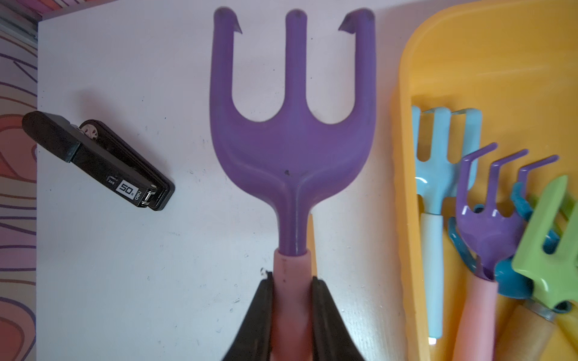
How far apart are the black stapler located at <100, 162> and the purple rake located at <292, 149> in real space, point to point? Give it in inches. Number only.
9

How far apart are the spot at <414, 279> and the spot at <439, 26> in real space, point to point? Give it in inches. Number only.
7

How far apart are the spot at <419, 180> and the spot at <283, 180> in real space, point to point? Give it in inches. Number only.
7

How far apart are the spot at <323, 139> and the spot at <94, 256> in real space, point to point? Give it in inches. Number only.
13

Is the spot at <414, 279> nearer the camera than the purple rake located at <292, 149> is?
no

